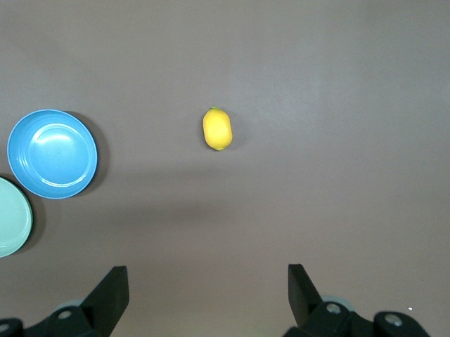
In the camera picture, the vertical way to aim at the lemon is up.
Measured along the approach axis, the fingertips are short of the lemon by forty-one centimetres.
